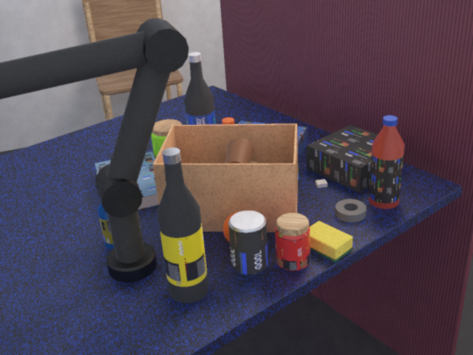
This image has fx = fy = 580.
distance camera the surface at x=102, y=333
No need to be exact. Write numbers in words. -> one hundred three centimetres
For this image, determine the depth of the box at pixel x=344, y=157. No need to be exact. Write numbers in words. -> one hundred forty-one centimetres
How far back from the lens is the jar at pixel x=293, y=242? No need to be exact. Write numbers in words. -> one hundred eleven centimetres
